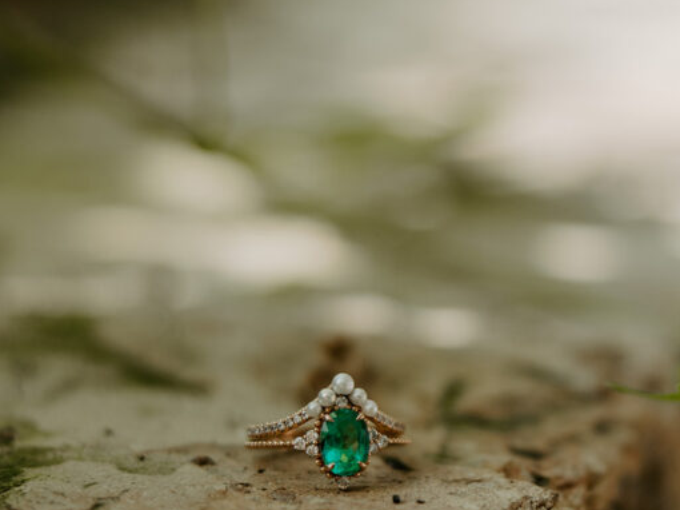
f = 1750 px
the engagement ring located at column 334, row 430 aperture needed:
0.8 in
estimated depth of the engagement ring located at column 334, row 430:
8.6 in
